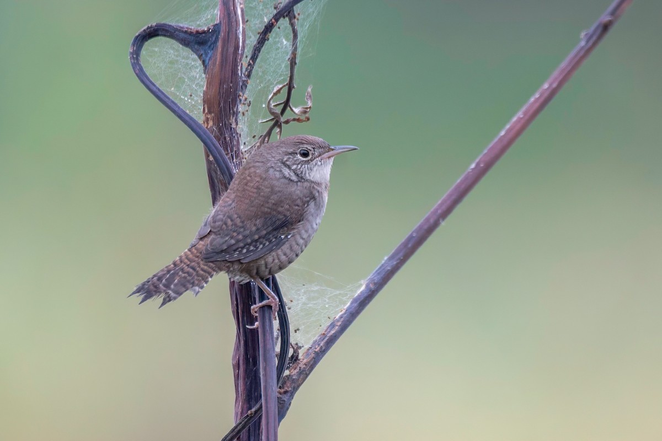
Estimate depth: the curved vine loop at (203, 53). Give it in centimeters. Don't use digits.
thirty-six centimetres
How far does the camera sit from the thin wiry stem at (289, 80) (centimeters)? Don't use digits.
thirty-seven centimetres
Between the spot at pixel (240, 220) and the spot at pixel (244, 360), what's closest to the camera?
the spot at pixel (244, 360)
